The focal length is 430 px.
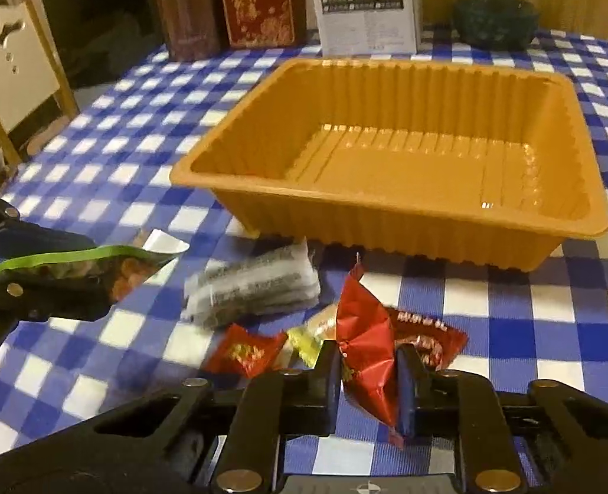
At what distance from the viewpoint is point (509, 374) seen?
21.1cm

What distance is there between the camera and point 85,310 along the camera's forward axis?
0.569ft

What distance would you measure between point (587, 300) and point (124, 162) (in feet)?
1.452

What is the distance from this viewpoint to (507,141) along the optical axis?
362mm

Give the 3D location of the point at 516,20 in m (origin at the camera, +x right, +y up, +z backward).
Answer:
(0.272, 0.306, -0.483)

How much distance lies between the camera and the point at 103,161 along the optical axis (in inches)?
17.84

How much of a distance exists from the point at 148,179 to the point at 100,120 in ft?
0.688

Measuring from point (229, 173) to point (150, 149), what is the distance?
6.88 inches

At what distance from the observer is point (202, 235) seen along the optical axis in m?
0.339

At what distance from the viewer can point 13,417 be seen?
235 mm

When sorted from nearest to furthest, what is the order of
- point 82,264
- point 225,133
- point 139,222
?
point 82,264 < point 225,133 < point 139,222

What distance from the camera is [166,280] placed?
0.310m

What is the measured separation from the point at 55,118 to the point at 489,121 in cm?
162.2

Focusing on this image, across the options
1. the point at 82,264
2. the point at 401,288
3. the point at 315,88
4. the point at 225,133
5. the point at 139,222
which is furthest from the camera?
the point at 315,88

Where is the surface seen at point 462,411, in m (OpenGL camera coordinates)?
(0.029, -0.031, -0.075)

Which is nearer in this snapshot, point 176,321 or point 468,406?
point 468,406

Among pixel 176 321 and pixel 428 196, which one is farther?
pixel 428 196

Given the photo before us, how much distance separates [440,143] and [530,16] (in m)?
0.300

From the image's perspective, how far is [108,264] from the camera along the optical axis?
0.603 ft

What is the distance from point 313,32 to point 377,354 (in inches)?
25.57

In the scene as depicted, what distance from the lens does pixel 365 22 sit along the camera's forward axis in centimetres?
52.9

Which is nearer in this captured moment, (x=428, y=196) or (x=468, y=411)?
(x=468, y=411)

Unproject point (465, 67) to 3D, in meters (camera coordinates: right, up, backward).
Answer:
(0.139, 0.161, -0.350)
